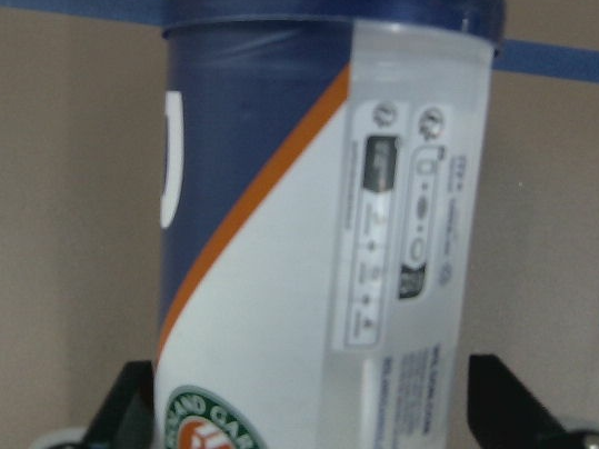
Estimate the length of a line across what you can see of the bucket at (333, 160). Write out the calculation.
Physical size ≈ 6.5 cm
Edge pixels: (161, 202), (473, 208)
Size in the image = √((473 − 161)² + (208 − 202)²) = 312 px
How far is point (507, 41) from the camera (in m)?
0.16
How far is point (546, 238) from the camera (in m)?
0.17
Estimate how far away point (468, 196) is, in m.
0.10
